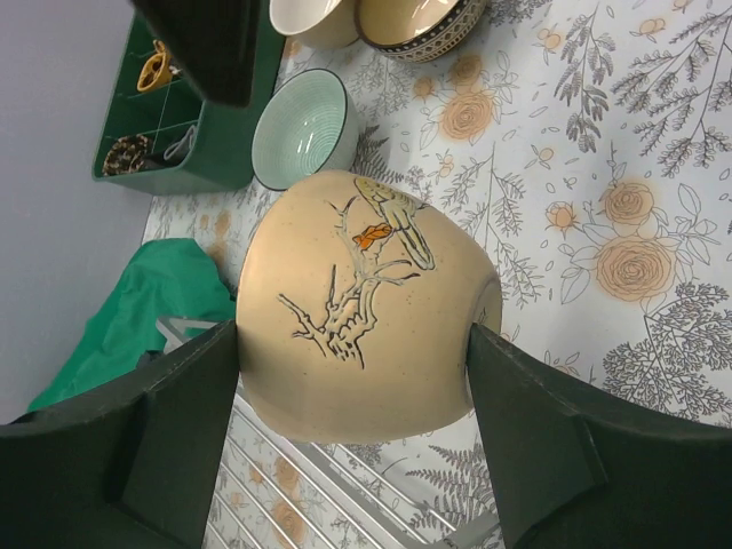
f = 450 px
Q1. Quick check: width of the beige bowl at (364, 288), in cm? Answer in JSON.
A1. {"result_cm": 7.3}

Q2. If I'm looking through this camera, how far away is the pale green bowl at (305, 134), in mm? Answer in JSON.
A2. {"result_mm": 430}

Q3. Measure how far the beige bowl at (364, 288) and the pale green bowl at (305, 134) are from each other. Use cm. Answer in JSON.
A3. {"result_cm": 33.3}

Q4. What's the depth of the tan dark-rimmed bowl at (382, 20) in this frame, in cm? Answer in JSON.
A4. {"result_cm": 37.7}

